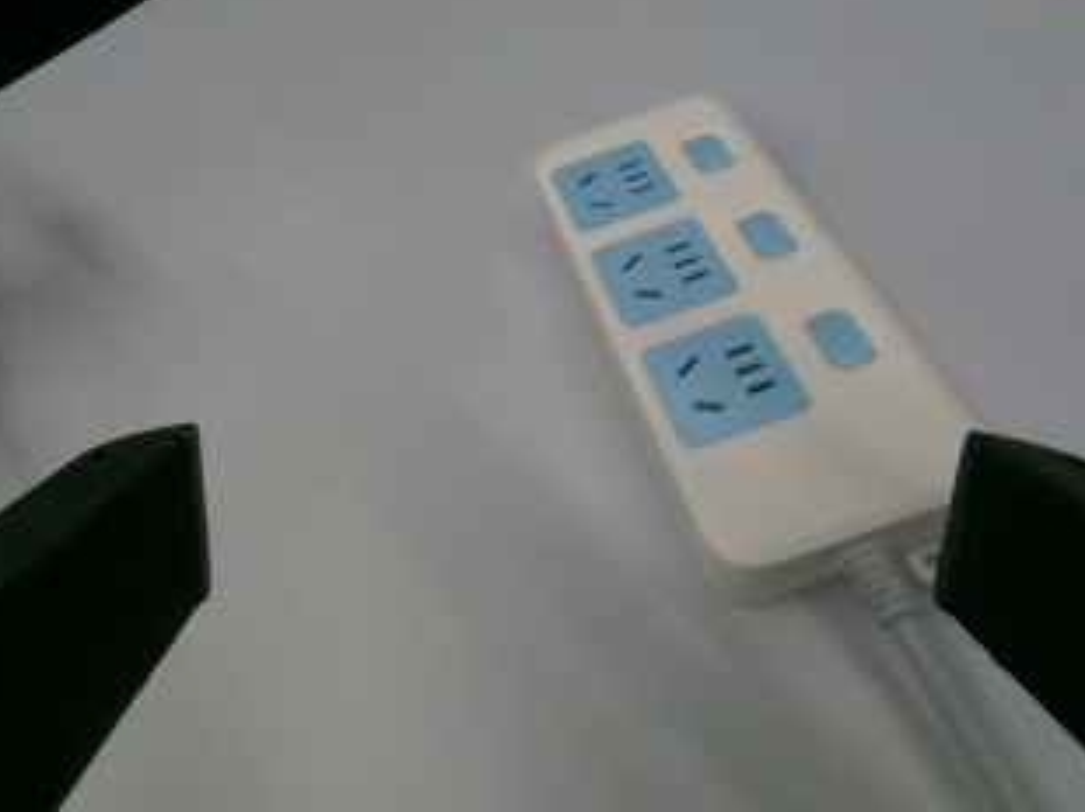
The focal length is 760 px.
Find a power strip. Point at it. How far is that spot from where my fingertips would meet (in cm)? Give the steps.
Where the fingertips would meet: at (552, 436), depth ≈ 11.2 cm
Power strip: at (806, 418), depth ≈ 18.7 cm
Forward = object depth - fingertip depth = 18.7 - 11.2 = 7.5 cm
Right of the fingertips ≈ 6.8 cm
Down from the fingertips ≈ 0.0 cm
Distance = √(forward² + right² + down²) = √(7.5² + 6.8² + 0.0²) = 10.1 cm
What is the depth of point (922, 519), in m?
0.17
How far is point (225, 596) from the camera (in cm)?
23.4
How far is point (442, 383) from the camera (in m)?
0.26
